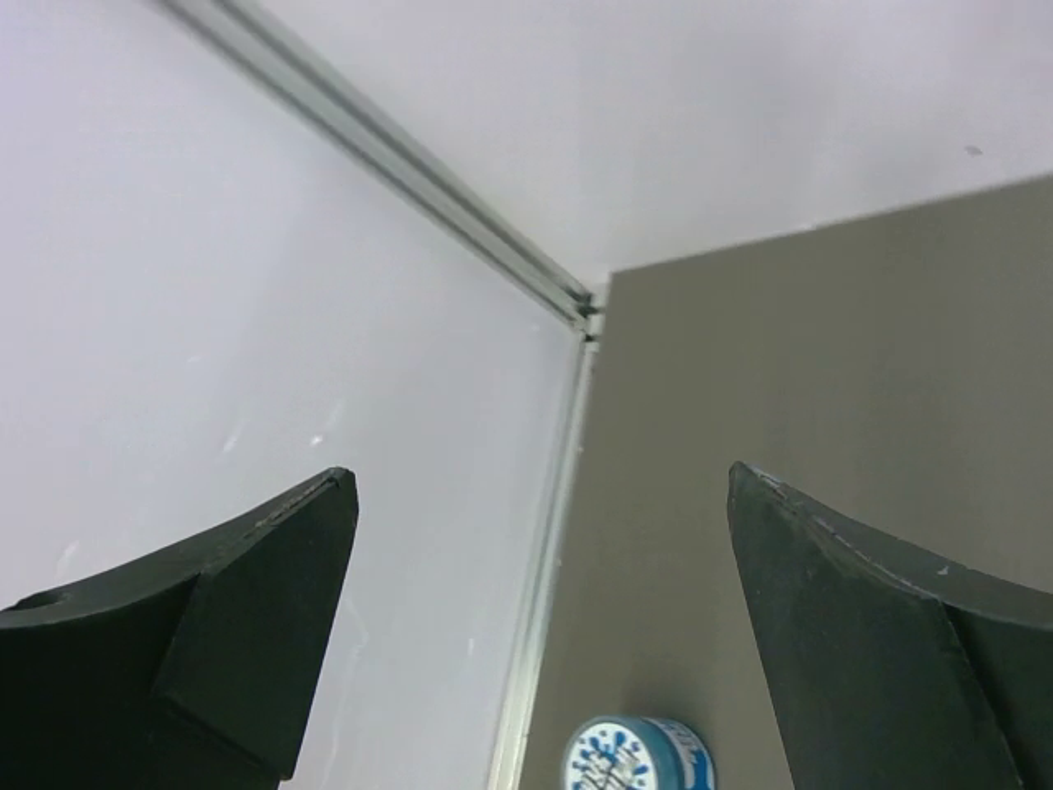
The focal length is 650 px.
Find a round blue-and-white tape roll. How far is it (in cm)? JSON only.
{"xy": [619, 752], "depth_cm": 35.2}
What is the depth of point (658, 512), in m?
0.476
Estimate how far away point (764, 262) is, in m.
0.501
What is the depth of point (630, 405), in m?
0.531
